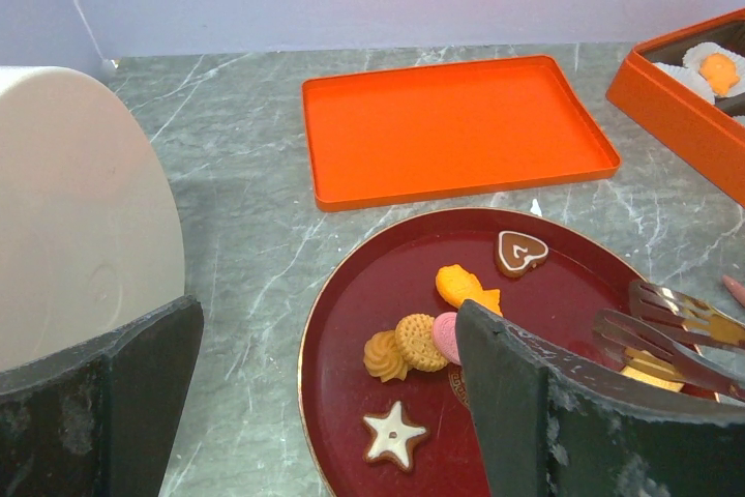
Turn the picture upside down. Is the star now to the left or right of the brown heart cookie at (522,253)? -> right
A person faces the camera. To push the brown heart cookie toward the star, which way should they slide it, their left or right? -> right
